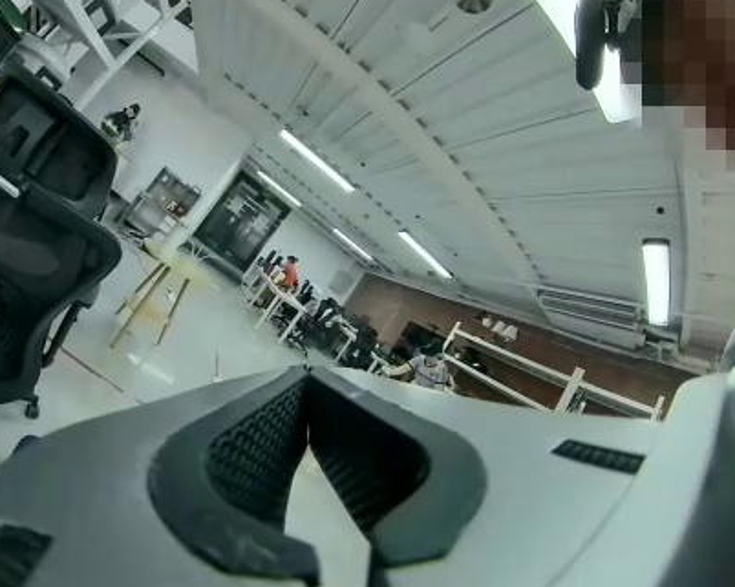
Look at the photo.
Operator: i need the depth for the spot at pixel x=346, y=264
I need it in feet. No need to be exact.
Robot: 17ft
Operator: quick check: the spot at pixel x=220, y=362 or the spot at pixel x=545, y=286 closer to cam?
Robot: The spot at pixel x=220, y=362
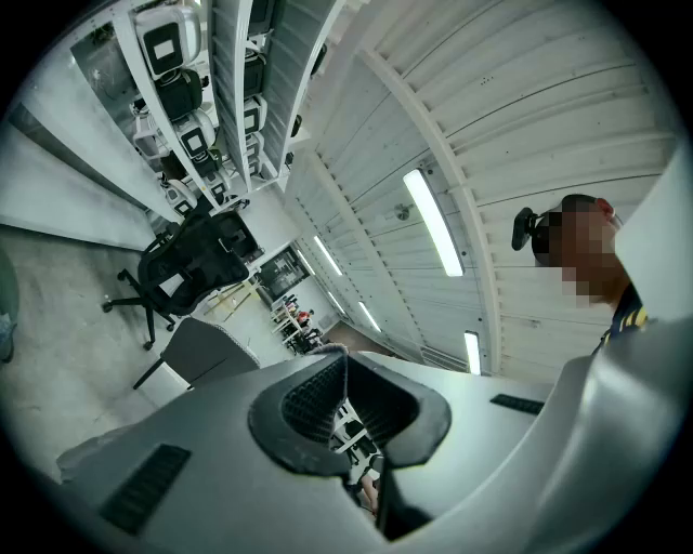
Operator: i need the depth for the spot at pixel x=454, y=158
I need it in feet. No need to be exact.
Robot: 4ft
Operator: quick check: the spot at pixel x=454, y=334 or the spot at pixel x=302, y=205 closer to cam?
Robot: The spot at pixel x=454, y=334
